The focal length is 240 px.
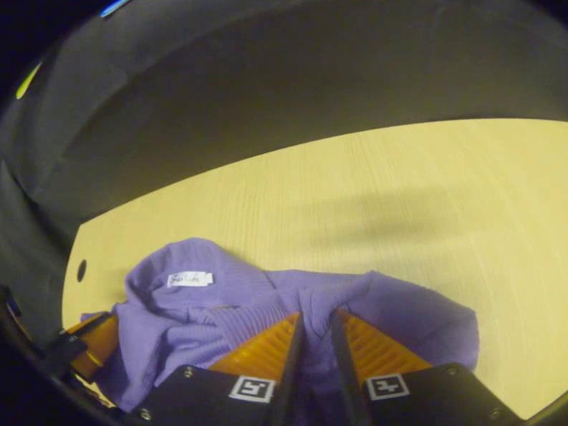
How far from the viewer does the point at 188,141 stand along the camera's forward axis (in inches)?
10.90

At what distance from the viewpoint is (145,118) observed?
0.235m

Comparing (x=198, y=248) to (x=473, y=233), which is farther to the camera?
(x=198, y=248)

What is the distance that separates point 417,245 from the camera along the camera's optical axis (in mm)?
157

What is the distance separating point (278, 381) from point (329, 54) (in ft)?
0.909

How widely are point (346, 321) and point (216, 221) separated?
7.26 inches

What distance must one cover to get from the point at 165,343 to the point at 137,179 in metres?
0.300

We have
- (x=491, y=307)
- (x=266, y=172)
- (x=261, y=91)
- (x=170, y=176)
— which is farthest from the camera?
(x=170, y=176)

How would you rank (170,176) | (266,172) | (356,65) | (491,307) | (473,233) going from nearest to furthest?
(491,307) < (473,233) < (356,65) < (266,172) < (170,176)

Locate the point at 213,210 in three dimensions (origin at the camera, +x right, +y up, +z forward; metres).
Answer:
(-0.085, 0.003, 0.265)

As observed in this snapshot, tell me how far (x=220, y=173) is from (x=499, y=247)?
333mm

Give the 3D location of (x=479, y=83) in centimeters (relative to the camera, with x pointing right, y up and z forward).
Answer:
(22.5, 18.9, 15.8)

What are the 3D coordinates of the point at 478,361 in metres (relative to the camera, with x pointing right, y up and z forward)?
(0.127, -0.117, 0.081)

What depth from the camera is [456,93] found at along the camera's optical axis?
0.184 m

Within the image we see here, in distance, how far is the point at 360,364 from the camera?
7.5 centimetres

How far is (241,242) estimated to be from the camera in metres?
0.222

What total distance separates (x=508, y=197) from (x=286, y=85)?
0.262 m

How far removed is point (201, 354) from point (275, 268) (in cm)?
10.6

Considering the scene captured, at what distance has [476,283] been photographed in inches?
4.64

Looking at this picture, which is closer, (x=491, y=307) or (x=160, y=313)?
(x=491, y=307)

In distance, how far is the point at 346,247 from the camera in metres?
0.179

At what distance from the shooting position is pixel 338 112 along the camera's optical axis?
0.782ft

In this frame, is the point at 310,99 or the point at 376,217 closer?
the point at 376,217
